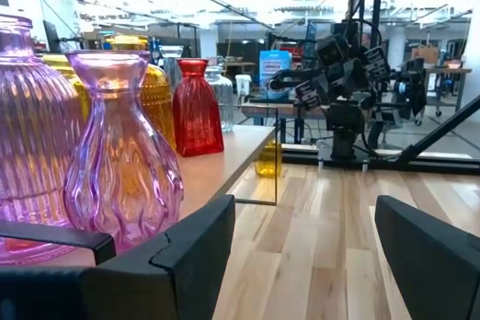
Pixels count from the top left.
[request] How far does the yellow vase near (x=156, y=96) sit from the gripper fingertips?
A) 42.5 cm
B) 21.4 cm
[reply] B)
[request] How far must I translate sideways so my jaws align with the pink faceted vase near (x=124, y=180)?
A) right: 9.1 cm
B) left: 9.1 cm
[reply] B)
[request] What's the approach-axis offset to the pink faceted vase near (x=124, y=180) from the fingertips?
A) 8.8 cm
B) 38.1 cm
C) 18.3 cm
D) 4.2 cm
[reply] D)
